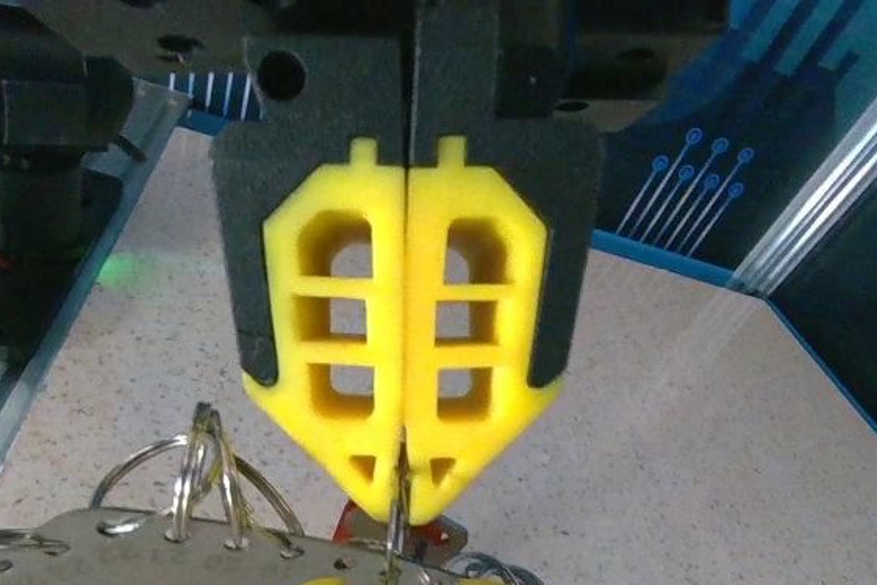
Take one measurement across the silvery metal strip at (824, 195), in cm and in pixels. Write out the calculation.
Physical size ≈ 5.6 cm
Endpoints: (807, 181), (844, 212)
Size in the image = √((844 - 807)² + (212 - 181)²) = 48 px
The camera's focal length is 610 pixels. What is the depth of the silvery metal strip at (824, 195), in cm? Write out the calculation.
Depth = focal length × physical size / size in the image = 610 × 5.6 / 48 = 71.2 cm
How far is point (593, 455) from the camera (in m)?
0.422
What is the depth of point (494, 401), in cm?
10.0
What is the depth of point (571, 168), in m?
0.082
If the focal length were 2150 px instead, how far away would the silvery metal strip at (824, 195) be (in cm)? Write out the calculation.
Depth = focal length × physical size / size in the image = 2150 × 5.6 / 48 = 250.8 cm
